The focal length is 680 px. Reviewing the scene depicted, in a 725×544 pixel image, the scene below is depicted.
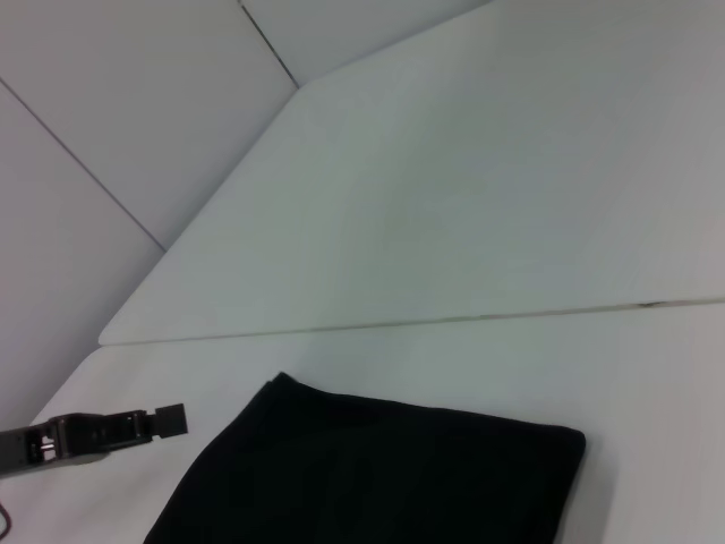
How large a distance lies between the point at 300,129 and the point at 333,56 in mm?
184

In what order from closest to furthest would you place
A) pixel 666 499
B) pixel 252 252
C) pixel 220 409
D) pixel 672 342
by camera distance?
pixel 666 499
pixel 672 342
pixel 220 409
pixel 252 252

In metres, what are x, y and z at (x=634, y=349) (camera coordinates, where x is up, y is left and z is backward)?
(-0.043, -0.151, -0.394)

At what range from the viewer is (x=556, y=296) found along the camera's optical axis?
46.2cm

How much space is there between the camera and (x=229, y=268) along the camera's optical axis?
0.815 m

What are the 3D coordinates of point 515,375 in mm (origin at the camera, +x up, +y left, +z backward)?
(-63, -92, -430)

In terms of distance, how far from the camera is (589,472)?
353 millimetres

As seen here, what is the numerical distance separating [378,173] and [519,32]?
259mm

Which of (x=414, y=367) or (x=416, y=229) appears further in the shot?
(x=416, y=229)

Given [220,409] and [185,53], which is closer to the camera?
[220,409]

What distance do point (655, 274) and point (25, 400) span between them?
30.76 inches

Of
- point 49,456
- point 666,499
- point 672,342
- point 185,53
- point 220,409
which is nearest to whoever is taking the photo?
point 666,499

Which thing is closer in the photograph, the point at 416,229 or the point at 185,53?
the point at 416,229

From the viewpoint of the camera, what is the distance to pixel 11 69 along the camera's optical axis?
2.907ft

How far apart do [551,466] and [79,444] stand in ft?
0.996

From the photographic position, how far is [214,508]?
0.496 metres

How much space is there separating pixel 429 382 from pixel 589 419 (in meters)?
0.122

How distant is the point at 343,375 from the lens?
0.531 meters

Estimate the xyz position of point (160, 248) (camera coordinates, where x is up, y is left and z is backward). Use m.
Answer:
(0.038, 0.313, -1.031)

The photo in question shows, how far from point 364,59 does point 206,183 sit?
1.071 ft

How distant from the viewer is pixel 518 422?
1.305 ft

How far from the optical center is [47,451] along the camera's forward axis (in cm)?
45.2

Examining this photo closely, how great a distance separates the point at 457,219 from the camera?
60.6 cm
